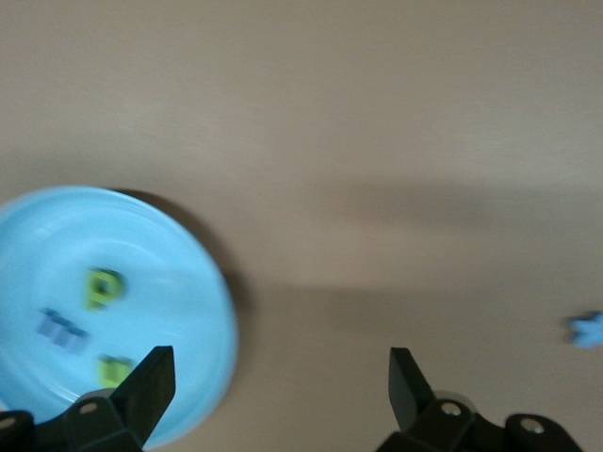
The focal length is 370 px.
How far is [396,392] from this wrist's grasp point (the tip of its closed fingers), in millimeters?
52

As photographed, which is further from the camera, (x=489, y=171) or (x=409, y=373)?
(x=489, y=171)

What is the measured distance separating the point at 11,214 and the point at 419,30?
300 millimetres

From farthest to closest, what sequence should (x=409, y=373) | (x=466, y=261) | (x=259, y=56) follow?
(x=466, y=261) → (x=259, y=56) → (x=409, y=373)

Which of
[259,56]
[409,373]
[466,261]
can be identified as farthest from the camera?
[466,261]

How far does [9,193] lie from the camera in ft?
0.878

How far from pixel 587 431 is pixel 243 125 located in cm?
35.3

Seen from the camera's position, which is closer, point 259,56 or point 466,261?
point 259,56

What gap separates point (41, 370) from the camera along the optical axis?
0.928 ft

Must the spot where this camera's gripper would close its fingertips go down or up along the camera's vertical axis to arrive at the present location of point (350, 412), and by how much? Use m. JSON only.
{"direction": "down", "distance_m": 0.084}

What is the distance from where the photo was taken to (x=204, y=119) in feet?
0.832

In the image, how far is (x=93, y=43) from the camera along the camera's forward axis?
0.247 m

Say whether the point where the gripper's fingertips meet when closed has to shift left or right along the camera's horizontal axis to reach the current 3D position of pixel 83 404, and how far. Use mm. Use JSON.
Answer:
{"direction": "left", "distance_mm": 53}

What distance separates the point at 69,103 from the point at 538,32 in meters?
0.321

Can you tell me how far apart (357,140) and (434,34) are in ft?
0.277

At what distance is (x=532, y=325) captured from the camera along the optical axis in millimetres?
273

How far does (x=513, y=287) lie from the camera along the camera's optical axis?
268 mm

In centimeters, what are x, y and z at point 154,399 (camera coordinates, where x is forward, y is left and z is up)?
(13.2, 5.4, -6.2)

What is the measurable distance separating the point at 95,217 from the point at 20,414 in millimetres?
185

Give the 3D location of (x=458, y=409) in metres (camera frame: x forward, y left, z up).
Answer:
(0.103, -0.044, -0.051)

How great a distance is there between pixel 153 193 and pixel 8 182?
0.108m

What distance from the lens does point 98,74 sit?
250 mm

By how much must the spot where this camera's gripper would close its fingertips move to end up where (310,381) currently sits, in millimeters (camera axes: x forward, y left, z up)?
(122, -15, -57)

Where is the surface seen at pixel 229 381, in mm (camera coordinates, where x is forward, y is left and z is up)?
(288, 59, -120)

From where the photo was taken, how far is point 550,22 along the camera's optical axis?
235 millimetres

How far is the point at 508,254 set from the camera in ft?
0.866
